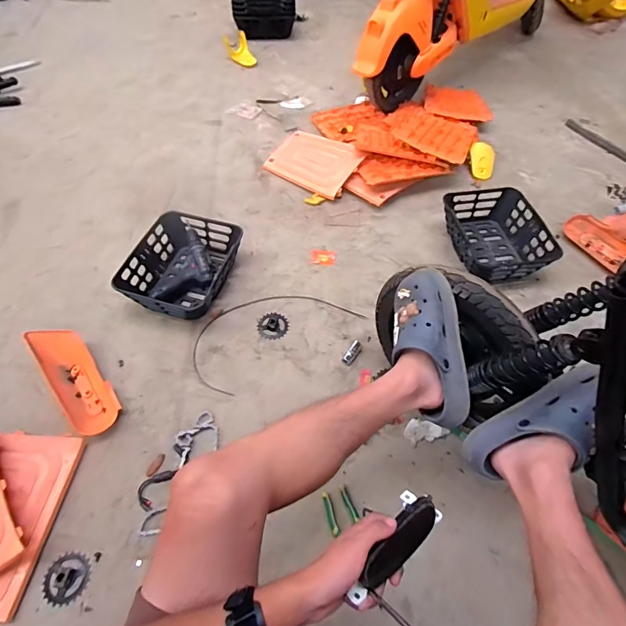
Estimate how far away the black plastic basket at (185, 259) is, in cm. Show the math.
Edge pixels: (207, 217), (152, 311)
Actual size ≈ 31.4 cm
Size in the image = √((207 − 152)² + (311 − 217)²) = 109 px
Focal length ≈ 400 px
Distance from the camera = focal length × actual size ÷ size in the image = 400 × 31.4 ÷ 109 = 115.2 cm
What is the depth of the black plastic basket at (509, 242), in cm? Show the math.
Edge pixels: (451, 239), (556, 239)
Actual size ≈ 32.8 cm
Size in the image = 556 − 451 = 105 px
Distance from the camera = focal length × actual size ÷ size in the image = 400 × 32.8 ÷ 105 = 125.0 cm
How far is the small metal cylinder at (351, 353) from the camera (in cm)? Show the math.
Edge pixels: (360, 342), (344, 364)
Actual size ≈ 7.0 cm
Size in the image = √((360 − 344)² + (364 − 342)²) = 27 px
Distance from the camera = focal length × actual size ÷ size in the image = 400 × 7.0 ÷ 27 = 103.7 cm
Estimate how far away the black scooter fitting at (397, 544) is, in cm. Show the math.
Edge pixels: (432, 500), (350, 603)
Actual size ≈ 15.4 cm
Size in the image = √((432 − 350)² + (603 − 500)²) = 132 px
Distance from the camera = focal length × actual size ÷ size in the image = 400 × 15.4 ÷ 132 = 46.7 cm
